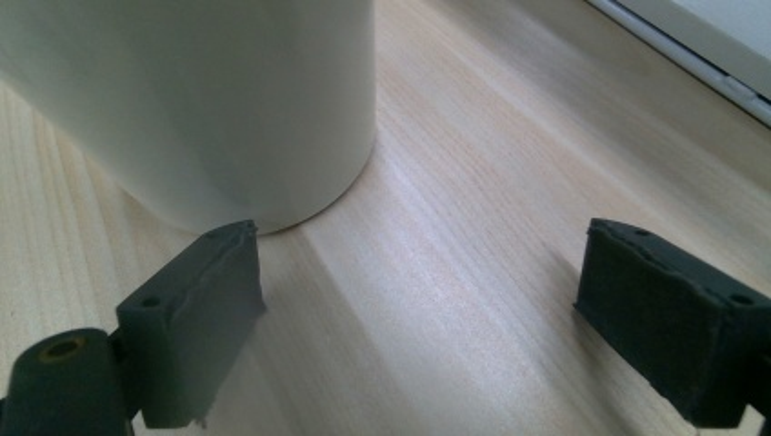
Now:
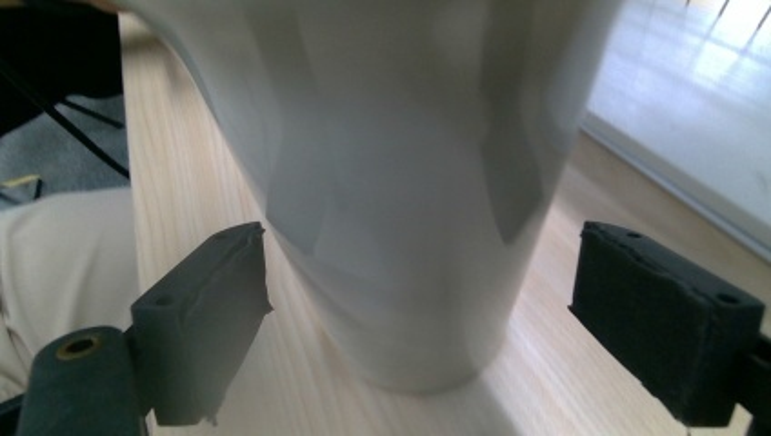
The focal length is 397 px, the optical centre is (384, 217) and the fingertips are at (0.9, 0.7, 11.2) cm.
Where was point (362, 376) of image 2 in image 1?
[174, 228]
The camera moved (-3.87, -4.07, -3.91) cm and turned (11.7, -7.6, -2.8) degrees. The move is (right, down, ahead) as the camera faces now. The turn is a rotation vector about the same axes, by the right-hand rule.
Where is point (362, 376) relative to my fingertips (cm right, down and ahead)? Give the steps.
Same point in image 1: (174, 228)
Lens distortion: small
With the camera's turn undone = (174, 228) rotated by (-11.7, 7.6, 2.8) degrees = (231, 299)
Disparity in x = 231 - 362 = -131 px
Pixels from centre = 231 - 384 = -153 px
Depth = (focal length × move right - pixels from centre × move ahead) / disparity = (397 × (-3.87) - (-153) × (-3.91)) / (-131) = (-1536.39 - 598.23) / (-131) = -2134.62 / (-131) = 16.3 cm
Right of the camera = (x - centre x) × depth / focal length = (362 - 384) × 16.3 / 397 = -0.9 cm
Down from the camera = (y - centre y) × depth / focal length = (376 - 217) × 16.3 / 397 = 6.5 cm
Offset = (right, down, depth) - fingertips = (-0.9, 6.5, 16.3) - (0.9, 0.7, 11.2) = (-1.8, 5.8, 5.1) cm
Between the fingers? no
